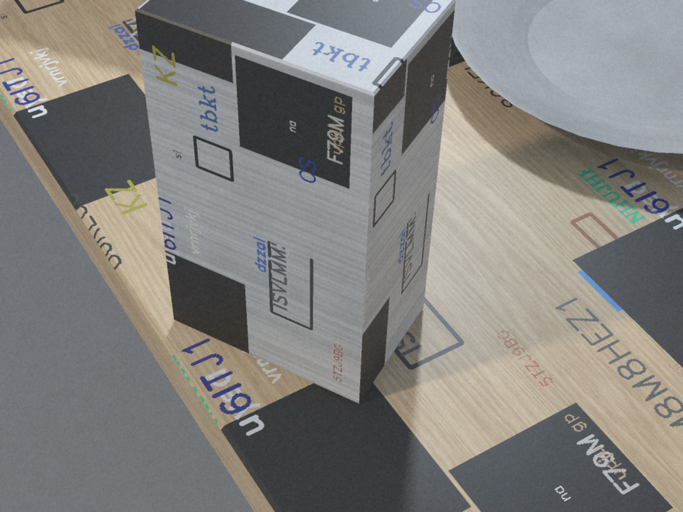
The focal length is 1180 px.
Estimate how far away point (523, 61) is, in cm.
66.8
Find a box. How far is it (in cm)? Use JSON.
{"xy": [298, 172], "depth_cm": 43.0}
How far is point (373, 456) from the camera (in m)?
0.49
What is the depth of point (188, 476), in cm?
135.4
